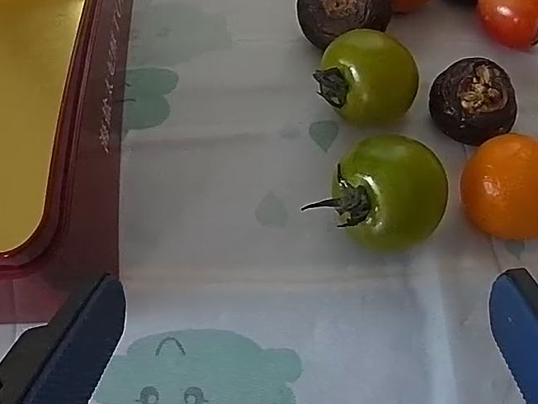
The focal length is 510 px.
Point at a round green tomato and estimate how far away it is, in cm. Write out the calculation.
Pixel: (369, 71)
Edge pixels: (332, 40), (404, 112)
Span in the image = √((404 − 332)² + (112 − 40)²) = 102 px
Physical span ≈ 3.6 cm
Distance from the camera = focal length × physical span ÷ span in the image = 510 × 3.6 ÷ 102 = 18.0 cm
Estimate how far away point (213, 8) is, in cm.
23.7
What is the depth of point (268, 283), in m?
0.160
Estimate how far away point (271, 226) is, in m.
0.172
